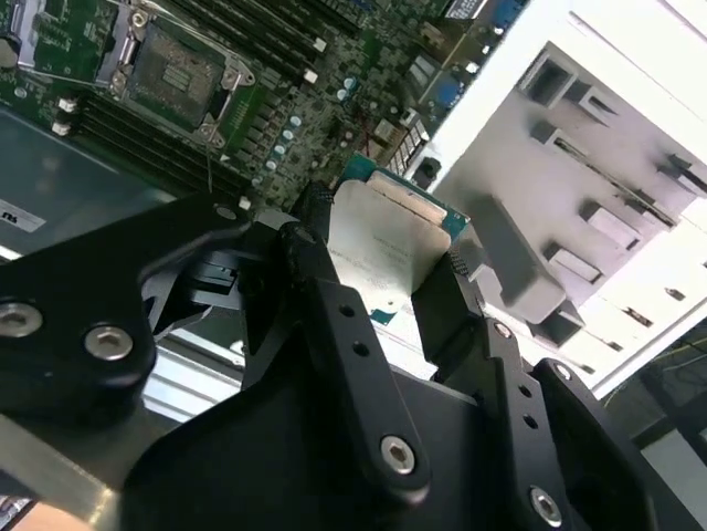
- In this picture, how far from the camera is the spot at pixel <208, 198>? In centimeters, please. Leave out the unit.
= 10.7
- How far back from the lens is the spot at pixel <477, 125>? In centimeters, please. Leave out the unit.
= 19.4
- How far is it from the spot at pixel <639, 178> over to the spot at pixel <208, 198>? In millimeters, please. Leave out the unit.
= 391
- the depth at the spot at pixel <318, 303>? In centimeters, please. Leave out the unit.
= 8.7
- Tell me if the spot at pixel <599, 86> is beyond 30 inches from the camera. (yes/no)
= no
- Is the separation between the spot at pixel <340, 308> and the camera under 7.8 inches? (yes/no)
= yes
